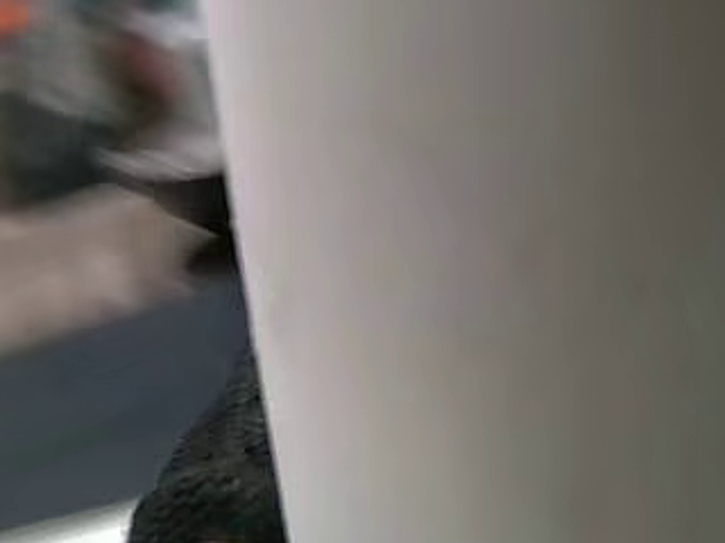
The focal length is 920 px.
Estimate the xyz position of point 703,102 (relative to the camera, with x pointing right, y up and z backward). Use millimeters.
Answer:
(16, 8, -40)

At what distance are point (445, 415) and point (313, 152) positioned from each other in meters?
0.017

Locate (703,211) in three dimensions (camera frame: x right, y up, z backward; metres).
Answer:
(0.017, 0.003, -0.043)

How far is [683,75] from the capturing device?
40 mm

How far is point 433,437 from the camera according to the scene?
5.5cm

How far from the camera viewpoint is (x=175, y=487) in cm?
7.3

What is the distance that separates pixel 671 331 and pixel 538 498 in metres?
0.014

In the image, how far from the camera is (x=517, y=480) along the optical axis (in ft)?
0.177

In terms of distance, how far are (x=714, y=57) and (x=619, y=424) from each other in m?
0.021

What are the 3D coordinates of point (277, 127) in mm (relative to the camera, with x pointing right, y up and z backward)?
(-5, 8, -53)

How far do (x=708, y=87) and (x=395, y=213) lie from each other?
0.018m

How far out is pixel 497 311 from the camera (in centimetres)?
4.9

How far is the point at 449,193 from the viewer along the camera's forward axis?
47 millimetres

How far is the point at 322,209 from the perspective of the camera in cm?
5.2

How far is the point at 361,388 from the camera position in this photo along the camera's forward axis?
0.185ft

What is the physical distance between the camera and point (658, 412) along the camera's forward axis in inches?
1.94
